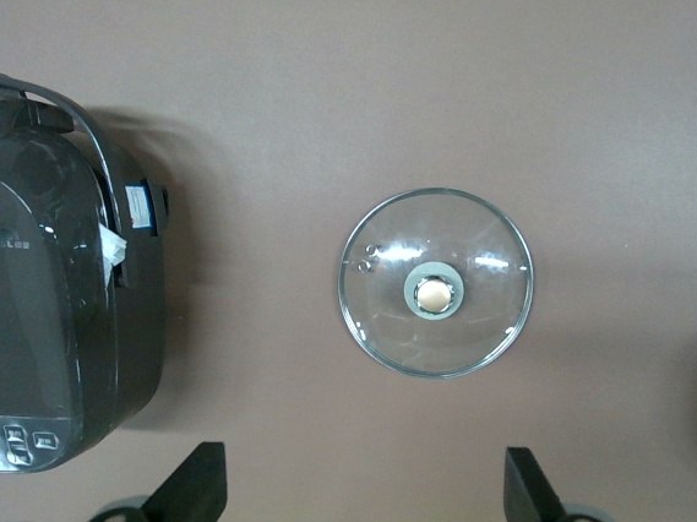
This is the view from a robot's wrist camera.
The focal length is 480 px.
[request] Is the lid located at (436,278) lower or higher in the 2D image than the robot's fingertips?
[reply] In the 2D image, the lid located at (436,278) appears higher than the robot's fingertips.
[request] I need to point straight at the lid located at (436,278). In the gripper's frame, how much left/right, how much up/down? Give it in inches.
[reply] The in-plane displacement from the gripper axis to the lid located at (436,278) amounts to 2 inches right and 2 inches up.
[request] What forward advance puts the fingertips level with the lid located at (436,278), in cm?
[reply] The lid located at (436,278): 39 centimeters.
